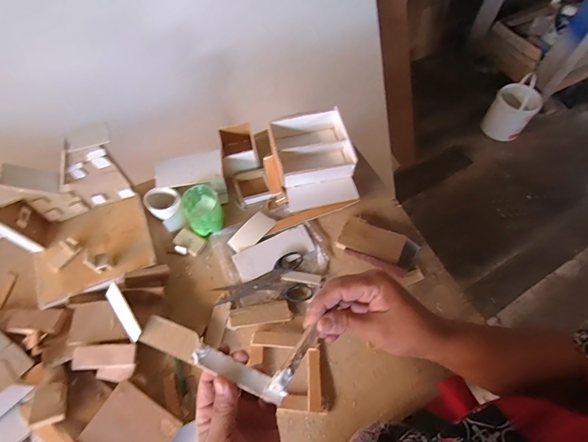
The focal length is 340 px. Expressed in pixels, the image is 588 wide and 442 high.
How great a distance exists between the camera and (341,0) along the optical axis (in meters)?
1.121

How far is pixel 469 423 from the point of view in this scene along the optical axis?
0.275 m

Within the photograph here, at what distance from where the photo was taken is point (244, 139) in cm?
64.6

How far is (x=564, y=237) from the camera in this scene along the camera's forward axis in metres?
1.615

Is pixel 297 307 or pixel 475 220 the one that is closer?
pixel 297 307

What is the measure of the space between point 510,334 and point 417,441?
0.481 feet

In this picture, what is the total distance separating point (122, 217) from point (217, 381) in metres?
0.381

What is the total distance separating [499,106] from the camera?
75.67 inches

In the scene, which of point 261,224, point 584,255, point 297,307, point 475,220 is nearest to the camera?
point 297,307

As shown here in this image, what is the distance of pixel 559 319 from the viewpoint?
133.8 cm

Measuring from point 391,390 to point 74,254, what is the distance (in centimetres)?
51.9

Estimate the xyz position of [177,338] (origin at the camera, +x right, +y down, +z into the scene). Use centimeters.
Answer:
(-16.4, 16.5, 47.1)

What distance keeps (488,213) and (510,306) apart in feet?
1.807

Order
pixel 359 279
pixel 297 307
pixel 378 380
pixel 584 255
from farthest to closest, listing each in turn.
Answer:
pixel 584 255
pixel 297 307
pixel 378 380
pixel 359 279

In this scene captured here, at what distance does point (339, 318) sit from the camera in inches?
12.12

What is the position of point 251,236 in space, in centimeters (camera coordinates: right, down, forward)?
(-7.2, 2.6, 57.2)

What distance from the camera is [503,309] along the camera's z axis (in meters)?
1.368

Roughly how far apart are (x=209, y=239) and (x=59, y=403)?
292 millimetres

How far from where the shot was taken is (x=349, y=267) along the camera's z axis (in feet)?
1.819

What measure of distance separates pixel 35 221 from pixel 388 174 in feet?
4.057

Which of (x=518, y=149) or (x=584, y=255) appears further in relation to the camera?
(x=518, y=149)

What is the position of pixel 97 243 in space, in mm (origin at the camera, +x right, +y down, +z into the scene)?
(-320, 37, 547)

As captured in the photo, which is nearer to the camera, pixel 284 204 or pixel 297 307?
pixel 297 307
